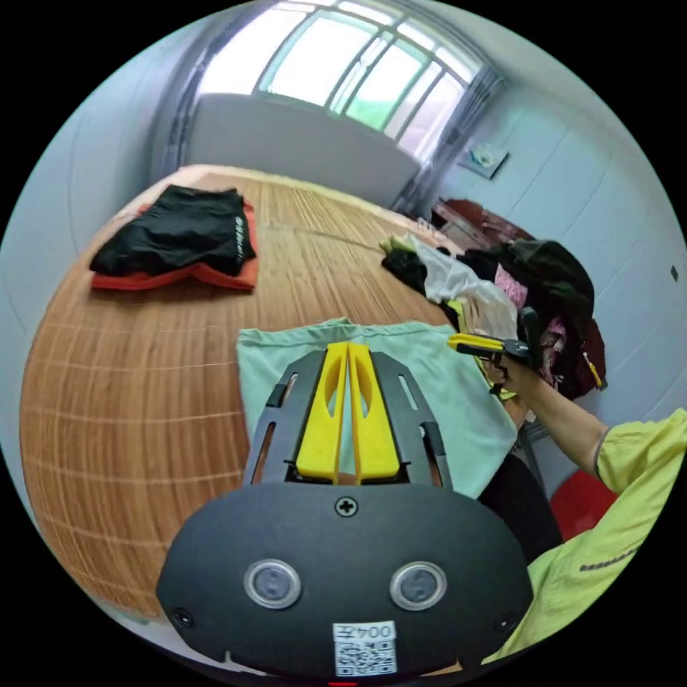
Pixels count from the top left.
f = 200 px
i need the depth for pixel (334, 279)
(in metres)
Depth: 0.42 metres.

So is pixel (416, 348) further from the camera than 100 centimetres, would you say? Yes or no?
no

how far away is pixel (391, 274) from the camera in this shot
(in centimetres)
That's 57 centimetres.

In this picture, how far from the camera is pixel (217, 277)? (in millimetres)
That's 266 millimetres.

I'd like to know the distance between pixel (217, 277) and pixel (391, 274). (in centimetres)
Somewhere around 47 centimetres.

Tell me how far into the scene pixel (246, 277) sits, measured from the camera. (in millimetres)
298 millimetres from the camera.

